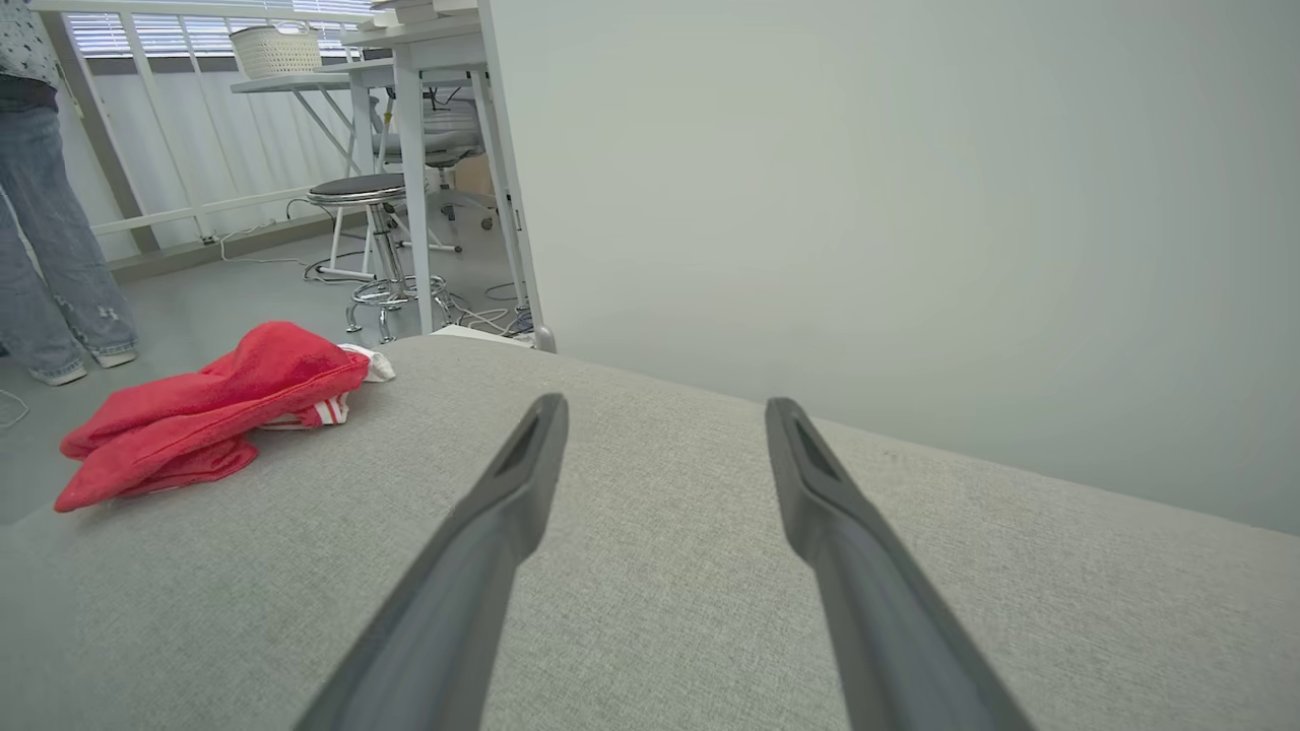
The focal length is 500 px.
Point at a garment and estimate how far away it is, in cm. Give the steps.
Location: (207, 406)
Edge pixels: (187, 374), (233, 472)
Size in pixels = sqrt((233 - 187)^2 + (472 - 374)^2) = 108 px
Physical size: about 8.8 cm
Depth = focal length * physical size / size in pixels = 500 * 8.8 / 108 = 40.7 cm
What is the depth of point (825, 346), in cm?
63.7
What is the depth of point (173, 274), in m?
2.414
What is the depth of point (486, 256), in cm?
236.0
